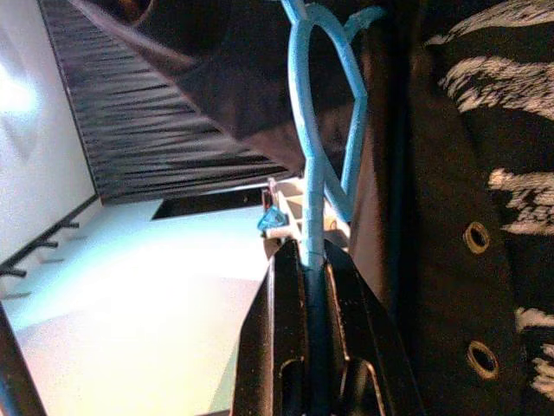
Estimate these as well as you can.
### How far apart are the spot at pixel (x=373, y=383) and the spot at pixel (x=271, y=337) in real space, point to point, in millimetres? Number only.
20

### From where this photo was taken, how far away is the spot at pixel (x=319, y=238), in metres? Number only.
0.088

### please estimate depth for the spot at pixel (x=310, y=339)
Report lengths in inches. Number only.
2.9

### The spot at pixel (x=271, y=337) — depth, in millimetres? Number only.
67

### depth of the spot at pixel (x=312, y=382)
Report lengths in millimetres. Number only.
70

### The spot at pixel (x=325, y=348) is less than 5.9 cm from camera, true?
no

